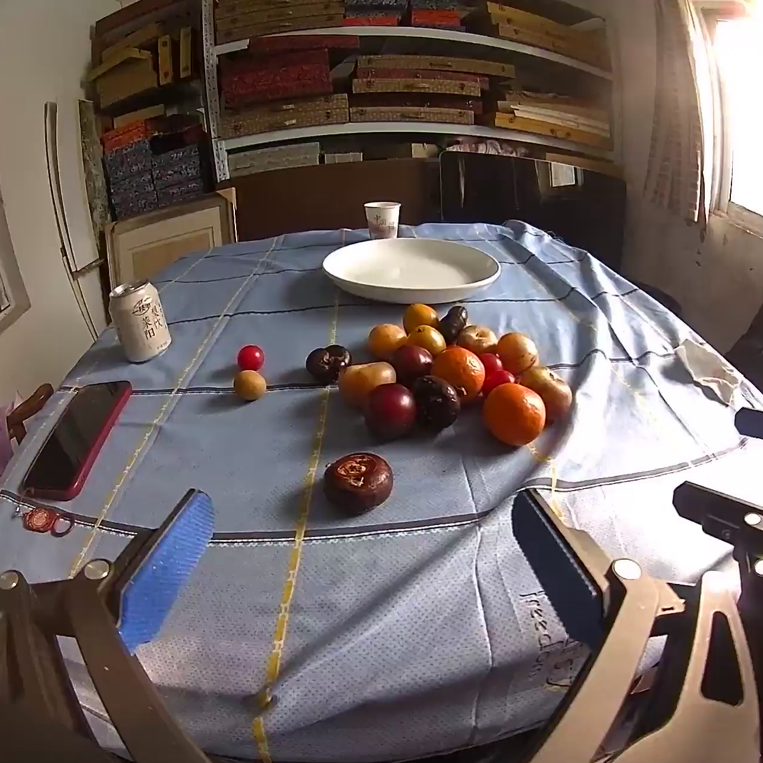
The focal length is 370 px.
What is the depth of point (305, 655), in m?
0.13
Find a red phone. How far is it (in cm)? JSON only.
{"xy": [58, 473], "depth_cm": 23.4}
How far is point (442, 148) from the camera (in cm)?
137.0
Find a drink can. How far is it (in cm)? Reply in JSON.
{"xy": [137, 317], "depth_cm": 35.6}
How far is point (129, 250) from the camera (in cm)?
131.3
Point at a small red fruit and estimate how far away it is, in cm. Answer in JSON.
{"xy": [250, 357], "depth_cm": 34.6}
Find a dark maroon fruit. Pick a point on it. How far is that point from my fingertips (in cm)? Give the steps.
Where the fingertips would meet: pixel (361, 486), depth ≈ 13.1 cm
Dark maroon fruit: pixel (359, 481), depth ≈ 20.2 cm
Forward = object depth − fingertip depth = 20.2 − 13.1 = 7.1 cm
Right of the fingertips ≈ -0.1 cm
Down from the fingertips ≈ 1.6 cm
Straight-line distance = √(forward² + right² + down²) = √(7.1² + (-0.1)² + 1.6²) = 7.3 cm
